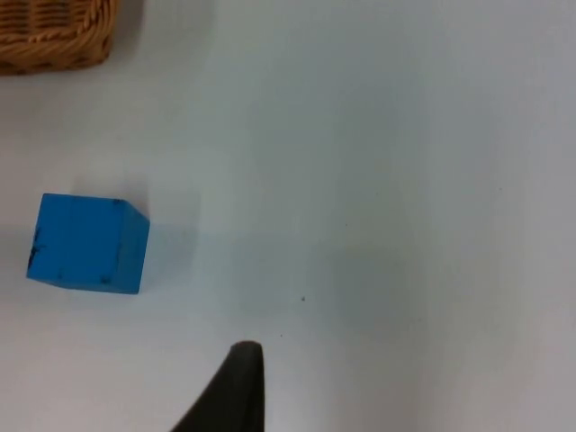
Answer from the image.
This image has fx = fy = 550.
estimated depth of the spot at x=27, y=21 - 385 millimeters
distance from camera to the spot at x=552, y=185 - 358 millimeters
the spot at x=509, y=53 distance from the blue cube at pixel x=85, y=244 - 304 millimeters
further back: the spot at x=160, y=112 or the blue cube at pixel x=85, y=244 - the spot at x=160, y=112
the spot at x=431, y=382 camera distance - 331 millimeters
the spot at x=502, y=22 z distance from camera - 387 millimeters
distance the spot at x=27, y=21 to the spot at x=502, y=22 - 331 millimeters
